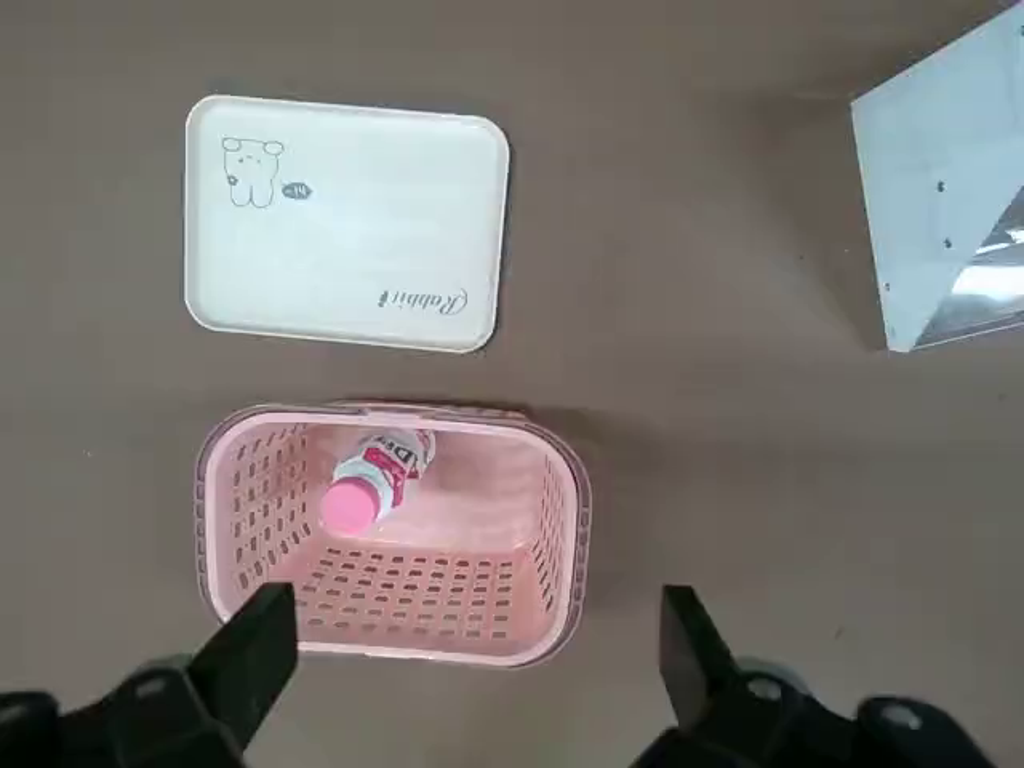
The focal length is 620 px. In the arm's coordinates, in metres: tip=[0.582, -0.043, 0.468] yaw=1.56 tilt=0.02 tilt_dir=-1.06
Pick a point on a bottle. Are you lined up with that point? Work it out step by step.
Bottle: pixel (372, 480)
Going straight down, the gripper lands at: (521, 379)
Error right in the picture ~ -0.104 m
Error up in the picture ~ -0.052 m
Picture right, in the arm's axes = (cos(yaw), sin(yaw)) = (cos(1.56), sin(1.56)) = (0.011, 1.000)
Picture up, in the arm's axes = (-sin(yaw), cos(yaw)) = (-1.000, 0.011)
Move = error right * picture right + error up * picture up = -0.104 * (0.011, 1.000) + (-0.052) * (-1.000, 0.011) = (0.051, -0.105) m
Target = tip + move = (0.582, -0.043) + (0.051, -0.105) = (0.633, -0.148) m
Distance to move = sqrt(0.051**2 + (-0.105)**2) = 0.117 m
Lined up (within 0.02 m)? 0.117 >= 0.02, so no
